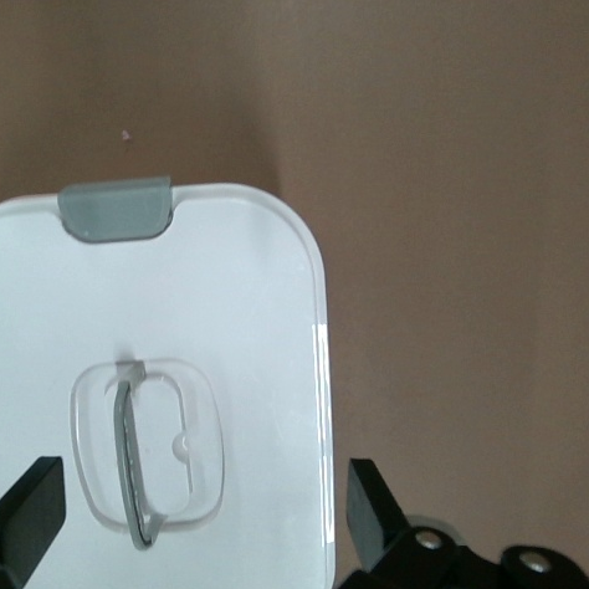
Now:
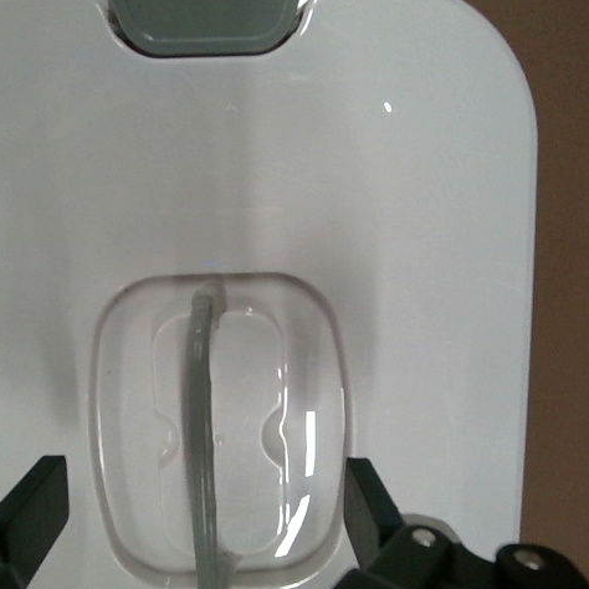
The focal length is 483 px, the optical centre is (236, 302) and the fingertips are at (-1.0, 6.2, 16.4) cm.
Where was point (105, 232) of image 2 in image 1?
[71, 339]
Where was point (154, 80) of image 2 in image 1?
[92, 255]
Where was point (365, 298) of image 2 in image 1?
[226, 370]
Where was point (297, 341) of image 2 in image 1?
[190, 394]
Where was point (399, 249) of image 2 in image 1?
[242, 342]
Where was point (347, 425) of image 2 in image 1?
[221, 440]
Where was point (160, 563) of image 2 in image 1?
[119, 520]
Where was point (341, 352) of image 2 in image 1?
[215, 400]
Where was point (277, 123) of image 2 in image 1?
[164, 276]
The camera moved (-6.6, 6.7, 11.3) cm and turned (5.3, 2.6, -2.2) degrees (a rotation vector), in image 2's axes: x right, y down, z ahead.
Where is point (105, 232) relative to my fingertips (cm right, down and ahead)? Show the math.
In image 1: (71, 339)
Lens distortion: small
With the camera's turn undone = (71, 339) rotated by (-5.3, -2.6, 2.2) degrees = (42, 378)
Parallax in y = 378 - 232 = 146 px
Pixels from centre = 378 - 302 = 76 px
Depth = (focal length * move down - pixels from centre * move ahead) / parallax = (483 * 6.7 - 76 * 11.3) / 146 = (3236.1 - 858.8) / 146 = 2377.3 / 146 = 16.3 cm
Right of the camera = (x - centre x) * depth / focal length = (105 - 236) * 16.3 / 483 = -4.4 cm
Down from the camera = (y - centre y) * depth / focal length = (232 - 302) * 16.3 / 483 = -2.4 cm
Offset = (right, down, depth) - fingertips = (-4.4, -2.4, 16.3) - (-1.0, 6.2, 16.4) = (-3.4, -8.6, -0.1) cm
Is that point where the fingertips would close? no
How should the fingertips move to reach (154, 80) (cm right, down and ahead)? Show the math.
In image 1: (92, 255)
Lens distortion: small
With the camera's turn undone = (92, 255) rotated by (-5.3, -2.6, 2.2) degrees = (70, 294)
Parallax in y = 294 - 80 = 214 px
Pixels from centre = 294 - 302 = -8 px
Depth = (focal length * move down - pixels from centre * move ahead) / parallax = (483 * 6.7 - (-8) * 11.3) / 214 = (3236.1 - (-90.4)) / 214 = 3326.5 / 214 = 15.5 cm
Right of the camera = (x - centre x) * depth / focal length = (154 - 236) * 15.5 / 483 = -2.6 cm
Down from the camera = (y - centre y) * depth / focal length = (80 - 302) * 15.5 / 483 = -7.1 cm
Offset = (right, down, depth) - fingertips = (-2.6, -7.1, 15.5) - (-1.0, 6.2, 16.4) = (-1.6, -13.3, -0.9) cm
Is that point where the fingertips would close? no
